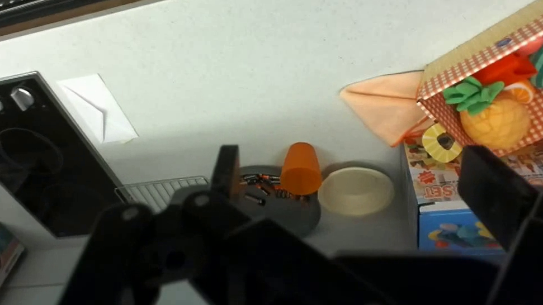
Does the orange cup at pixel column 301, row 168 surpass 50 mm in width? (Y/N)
Y.
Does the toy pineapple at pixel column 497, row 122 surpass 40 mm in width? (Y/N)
Y.
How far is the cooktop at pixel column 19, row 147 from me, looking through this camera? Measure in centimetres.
90.3 cm.
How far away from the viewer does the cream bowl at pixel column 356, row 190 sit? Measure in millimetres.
875 mm.
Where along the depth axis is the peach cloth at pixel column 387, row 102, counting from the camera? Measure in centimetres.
71.0 cm.
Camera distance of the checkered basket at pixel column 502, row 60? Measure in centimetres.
59.3 cm.
